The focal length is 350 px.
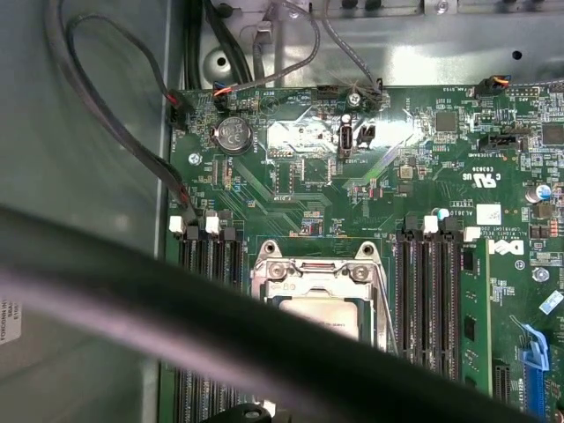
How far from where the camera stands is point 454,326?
186 mm

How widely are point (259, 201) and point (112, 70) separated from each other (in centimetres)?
9.8

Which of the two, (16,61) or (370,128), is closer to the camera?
(16,61)

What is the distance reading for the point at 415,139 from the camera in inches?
7.85

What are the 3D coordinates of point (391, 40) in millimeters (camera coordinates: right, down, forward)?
(69, -111, 220)

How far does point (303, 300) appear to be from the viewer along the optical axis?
0.623ft

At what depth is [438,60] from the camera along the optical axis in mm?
216

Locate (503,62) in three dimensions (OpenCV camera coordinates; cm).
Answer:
(13.6, -9.4, 21.2)

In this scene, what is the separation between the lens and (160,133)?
206 mm

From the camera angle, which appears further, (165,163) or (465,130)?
(465,130)

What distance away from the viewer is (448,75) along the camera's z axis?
0.214 m

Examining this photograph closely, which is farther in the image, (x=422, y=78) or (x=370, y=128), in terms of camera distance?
(x=422, y=78)

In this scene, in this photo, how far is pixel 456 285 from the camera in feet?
0.612

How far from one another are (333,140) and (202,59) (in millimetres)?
107

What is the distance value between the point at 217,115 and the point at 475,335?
7.25 inches

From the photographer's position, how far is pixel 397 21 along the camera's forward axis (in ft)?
0.723

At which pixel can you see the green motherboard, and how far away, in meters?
(308, 185), 0.203 meters

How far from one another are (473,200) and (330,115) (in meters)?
0.094
